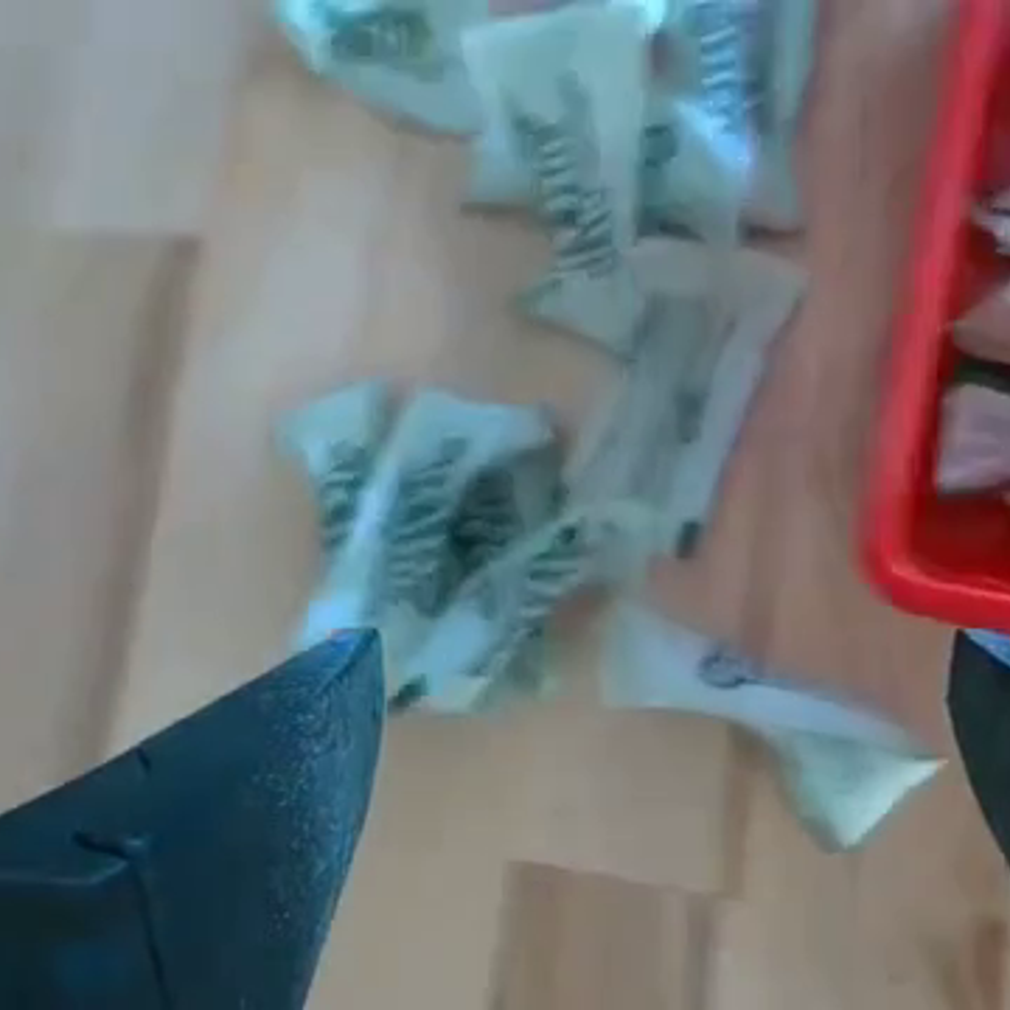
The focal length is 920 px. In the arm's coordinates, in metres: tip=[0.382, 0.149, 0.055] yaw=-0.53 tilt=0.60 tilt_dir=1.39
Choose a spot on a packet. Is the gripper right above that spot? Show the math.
Packet: pixel (854, 761)
Where the gripper would land: (721, 673)
Error right in the image ≈ 0.023 m
Error up in the image ≈ -0.016 m
Image right, in the arm's axes = (cos(yaw), sin(yaw)) = (cos(-0.53), sin(-0.53)) = (0.863, -0.506)
Image up, in the arm's axes = (-sin(yaw), cos(yaw)) = (0.506, 0.863)
Move = error right × image right + error up × image up = 0.023 × (0.863, -0.506) + (-0.016) × (0.506, 0.863) = (0.012, -0.025) m
New position = tip + move = (0.382, 0.149) + (0.012, -0.025) = (0.394, 0.124) m
Distance to move = √(0.012² + (-0.025)²) = 0.028 m
Lined up (within 0.02 m)? 0.028 ≥ 0.02, so no
